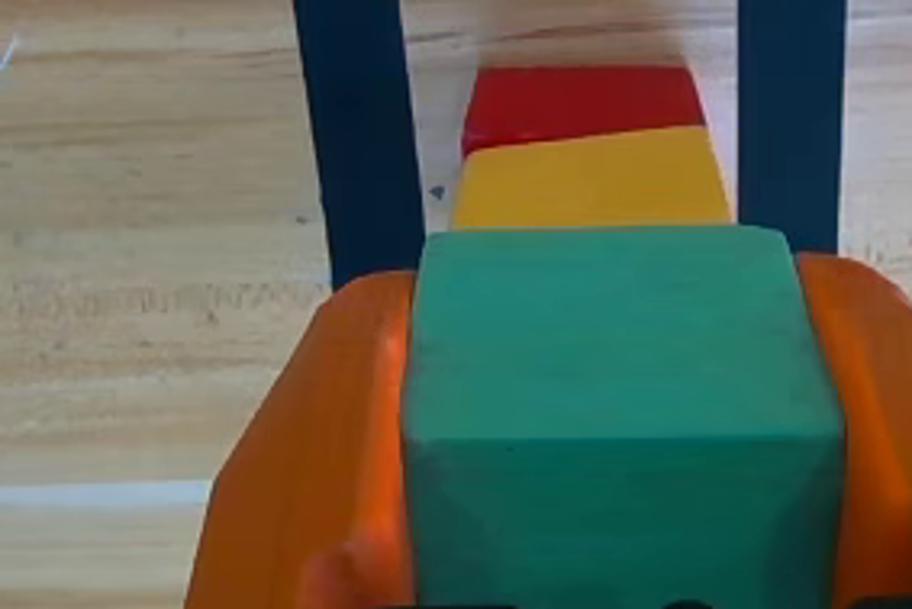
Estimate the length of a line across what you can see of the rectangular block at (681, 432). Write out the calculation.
Physical size ~ 3.9 cm
Edges: (404, 440), (839, 428)
Size in the image = sqrt((839 - 404)**2 + (440 - 428)**2) = 435 px
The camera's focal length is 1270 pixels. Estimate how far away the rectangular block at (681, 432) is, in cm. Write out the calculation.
Depth = focal length * physical size / size in the image = 1270 * 3.9 / 435 = 11.4 cm
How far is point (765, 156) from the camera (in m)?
0.244
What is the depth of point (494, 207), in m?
0.175
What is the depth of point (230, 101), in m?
0.244
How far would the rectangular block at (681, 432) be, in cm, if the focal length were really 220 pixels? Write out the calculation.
Depth = focal length * physical size / size in the image = 220 * 3.9 / 435 = 2.0 cm
